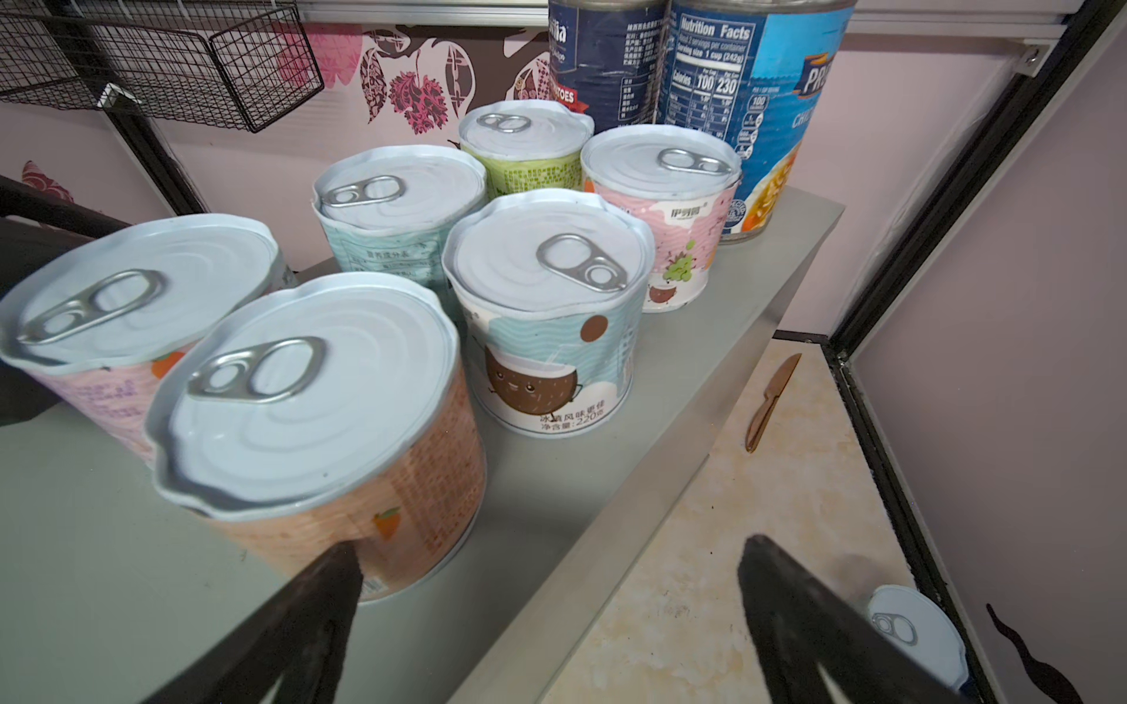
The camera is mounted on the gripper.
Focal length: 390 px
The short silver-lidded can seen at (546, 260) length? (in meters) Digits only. 0.095
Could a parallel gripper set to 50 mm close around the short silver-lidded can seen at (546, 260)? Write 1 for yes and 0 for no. 0
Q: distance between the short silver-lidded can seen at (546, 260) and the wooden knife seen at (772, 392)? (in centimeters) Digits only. 58.6
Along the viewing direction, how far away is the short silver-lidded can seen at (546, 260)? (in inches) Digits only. 5.4
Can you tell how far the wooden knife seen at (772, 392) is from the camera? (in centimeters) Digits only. 59.9
